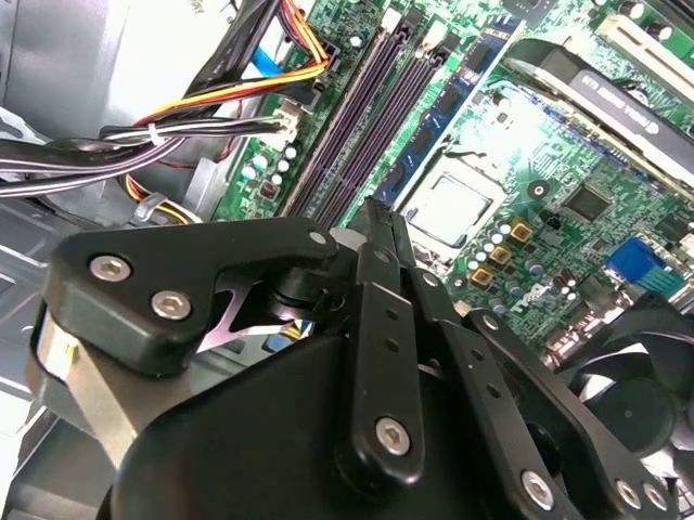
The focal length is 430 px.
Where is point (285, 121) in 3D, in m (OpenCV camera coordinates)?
(-0.029, -0.067, 0.210)

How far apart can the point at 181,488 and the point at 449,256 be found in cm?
23.1

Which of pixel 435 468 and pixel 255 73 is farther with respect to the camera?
pixel 255 73

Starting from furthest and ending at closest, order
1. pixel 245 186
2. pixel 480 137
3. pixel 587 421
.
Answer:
pixel 245 186 → pixel 480 137 → pixel 587 421

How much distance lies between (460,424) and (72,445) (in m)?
0.231

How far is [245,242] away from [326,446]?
1.97 inches

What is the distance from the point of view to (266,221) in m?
0.109

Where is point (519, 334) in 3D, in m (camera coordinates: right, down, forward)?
(0.121, 0.053, 0.296)

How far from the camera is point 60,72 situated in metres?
0.242

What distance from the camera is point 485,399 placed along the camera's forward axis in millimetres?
80

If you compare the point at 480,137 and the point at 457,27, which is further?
the point at 480,137

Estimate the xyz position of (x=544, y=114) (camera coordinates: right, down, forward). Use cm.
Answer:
(10.4, -7.5, 22.3)

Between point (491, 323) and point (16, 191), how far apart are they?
0.186 meters

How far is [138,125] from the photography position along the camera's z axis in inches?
7.25

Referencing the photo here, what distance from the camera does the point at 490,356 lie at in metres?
0.096

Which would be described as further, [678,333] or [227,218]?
[227,218]

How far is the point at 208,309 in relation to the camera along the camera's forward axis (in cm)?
7.6

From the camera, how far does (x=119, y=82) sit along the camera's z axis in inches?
9.59

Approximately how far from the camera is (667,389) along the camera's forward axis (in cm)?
18.7

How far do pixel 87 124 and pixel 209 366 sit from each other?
184 mm

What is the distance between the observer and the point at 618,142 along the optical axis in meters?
0.159

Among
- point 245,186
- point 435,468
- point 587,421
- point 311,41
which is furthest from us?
point 245,186

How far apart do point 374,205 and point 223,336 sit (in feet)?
0.284
